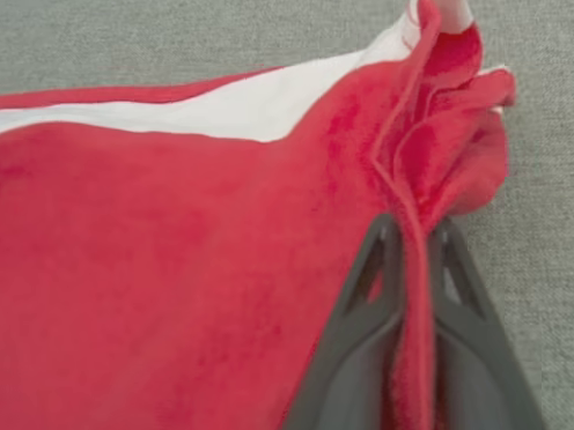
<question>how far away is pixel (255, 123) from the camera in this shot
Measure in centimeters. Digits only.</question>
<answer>17.2</answer>
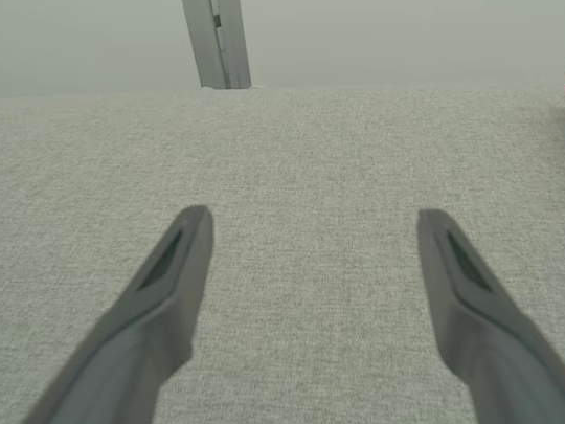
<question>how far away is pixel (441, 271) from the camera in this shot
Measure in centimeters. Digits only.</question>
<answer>9.1</answer>
